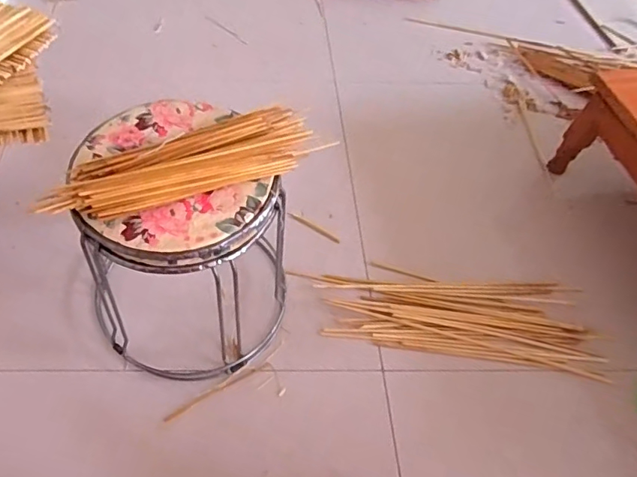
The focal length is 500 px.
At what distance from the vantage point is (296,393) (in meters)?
0.83

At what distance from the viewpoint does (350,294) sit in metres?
0.97

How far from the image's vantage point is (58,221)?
921 millimetres

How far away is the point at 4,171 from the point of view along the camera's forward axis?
3.241 feet

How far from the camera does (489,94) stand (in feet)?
4.50

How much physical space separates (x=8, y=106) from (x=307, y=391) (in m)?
0.76

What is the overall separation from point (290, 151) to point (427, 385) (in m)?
0.48

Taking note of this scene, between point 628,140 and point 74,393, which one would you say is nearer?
point 74,393

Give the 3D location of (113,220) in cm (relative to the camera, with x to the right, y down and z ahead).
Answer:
(-25.5, -2.2, 59.6)

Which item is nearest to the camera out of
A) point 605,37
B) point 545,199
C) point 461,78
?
point 545,199

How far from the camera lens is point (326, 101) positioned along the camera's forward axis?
131.0cm

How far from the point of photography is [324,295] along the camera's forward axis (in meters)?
0.96

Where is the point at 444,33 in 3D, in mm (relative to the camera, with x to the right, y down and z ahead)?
(346, -575, 1518)

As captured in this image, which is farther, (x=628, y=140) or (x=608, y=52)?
(x=608, y=52)

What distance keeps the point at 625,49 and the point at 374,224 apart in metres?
0.98

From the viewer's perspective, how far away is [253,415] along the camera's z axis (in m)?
0.80

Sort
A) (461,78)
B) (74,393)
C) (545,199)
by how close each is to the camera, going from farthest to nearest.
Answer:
(461,78) → (545,199) → (74,393)

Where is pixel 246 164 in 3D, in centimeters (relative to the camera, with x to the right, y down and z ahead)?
(-9.6, -9.5, 65.4)

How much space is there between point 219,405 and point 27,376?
337 mm

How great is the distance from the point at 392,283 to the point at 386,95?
1.842 ft

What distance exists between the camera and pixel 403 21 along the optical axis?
1531 millimetres

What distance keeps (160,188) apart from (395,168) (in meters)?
0.67
